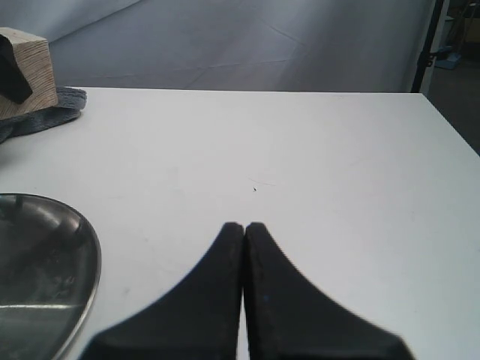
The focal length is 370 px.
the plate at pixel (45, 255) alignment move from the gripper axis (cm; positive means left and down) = 17.0, 11.5
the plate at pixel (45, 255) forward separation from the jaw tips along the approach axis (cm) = 18.1
